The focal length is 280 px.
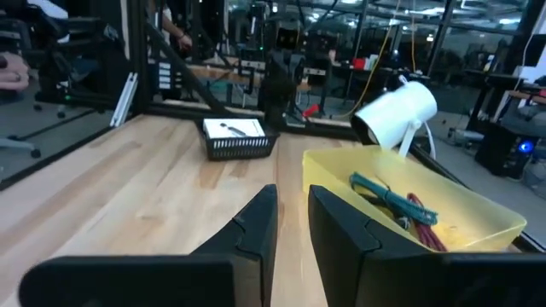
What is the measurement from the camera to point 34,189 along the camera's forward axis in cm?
38.4

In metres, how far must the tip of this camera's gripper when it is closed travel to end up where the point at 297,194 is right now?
0.357

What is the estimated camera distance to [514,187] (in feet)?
8.741

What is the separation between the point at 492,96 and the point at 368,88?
1.563 meters

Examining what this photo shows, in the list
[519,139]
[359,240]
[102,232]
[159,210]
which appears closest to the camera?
[359,240]

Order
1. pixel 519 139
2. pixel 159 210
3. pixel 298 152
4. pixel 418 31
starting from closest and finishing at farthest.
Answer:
pixel 159 210 < pixel 298 152 < pixel 519 139 < pixel 418 31

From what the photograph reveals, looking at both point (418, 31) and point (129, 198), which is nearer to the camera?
point (129, 198)

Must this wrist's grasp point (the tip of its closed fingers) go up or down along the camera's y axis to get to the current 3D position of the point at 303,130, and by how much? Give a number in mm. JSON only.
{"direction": "up", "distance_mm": 77}

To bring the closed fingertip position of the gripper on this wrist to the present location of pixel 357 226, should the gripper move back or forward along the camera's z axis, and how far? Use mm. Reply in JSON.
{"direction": "back", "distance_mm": 39}

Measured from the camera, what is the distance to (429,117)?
1.899 ft

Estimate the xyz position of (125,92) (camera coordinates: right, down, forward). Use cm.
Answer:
(-35.9, -14.6, 68.2)

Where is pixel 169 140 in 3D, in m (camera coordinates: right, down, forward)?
(-0.223, -0.025, 0.607)

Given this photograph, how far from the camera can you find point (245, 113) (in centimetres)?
81.7

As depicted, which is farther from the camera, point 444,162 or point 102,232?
point 444,162

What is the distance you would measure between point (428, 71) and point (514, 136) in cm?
178.8

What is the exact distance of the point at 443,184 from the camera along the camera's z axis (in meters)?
0.429

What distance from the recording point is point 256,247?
62 millimetres

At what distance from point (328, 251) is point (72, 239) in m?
0.339

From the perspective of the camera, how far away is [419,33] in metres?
4.054

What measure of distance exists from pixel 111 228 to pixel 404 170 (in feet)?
1.513

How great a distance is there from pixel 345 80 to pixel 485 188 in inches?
96.30

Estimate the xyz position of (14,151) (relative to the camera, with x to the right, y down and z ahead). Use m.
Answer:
(-1.957, -0.002, 2.093)

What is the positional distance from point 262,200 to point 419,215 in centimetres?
38.7

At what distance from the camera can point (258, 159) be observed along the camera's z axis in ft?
1.866

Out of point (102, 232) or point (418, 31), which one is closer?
point (102, 232)

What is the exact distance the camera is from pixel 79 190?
39.5 cm

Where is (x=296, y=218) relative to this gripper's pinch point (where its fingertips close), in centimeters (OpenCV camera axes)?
(2.6, 7.8, 29.0)
